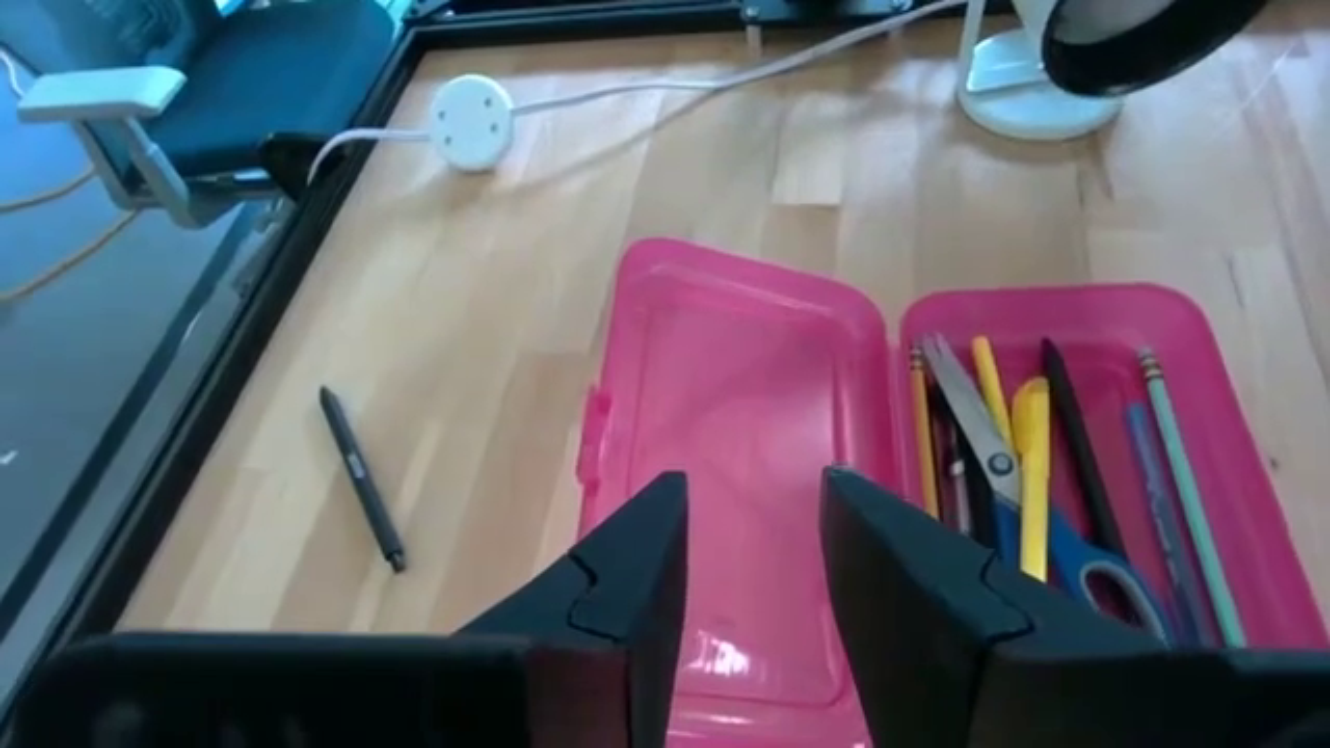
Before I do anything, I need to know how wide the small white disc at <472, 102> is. around 7 cm
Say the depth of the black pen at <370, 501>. around 38 cm
